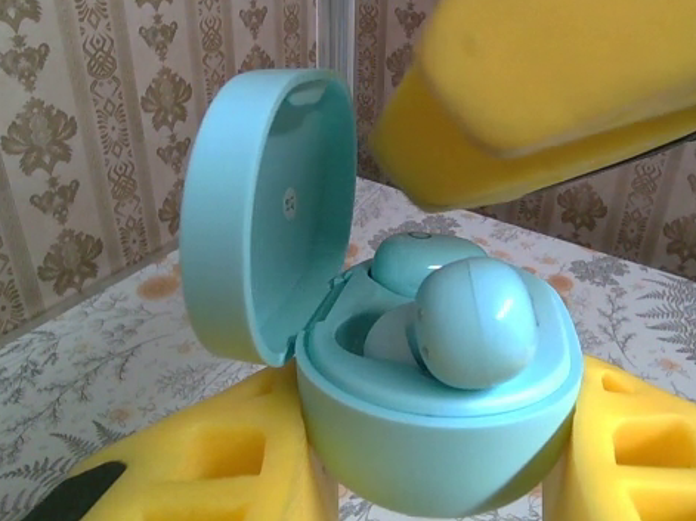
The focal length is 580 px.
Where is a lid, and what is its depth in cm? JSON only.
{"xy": [266, 211], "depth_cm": 9.2}
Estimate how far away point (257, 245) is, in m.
0.09
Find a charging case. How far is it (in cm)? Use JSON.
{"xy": [444, 449], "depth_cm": 6.9}
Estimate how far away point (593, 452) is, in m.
0.07
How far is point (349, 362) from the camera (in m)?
0.08
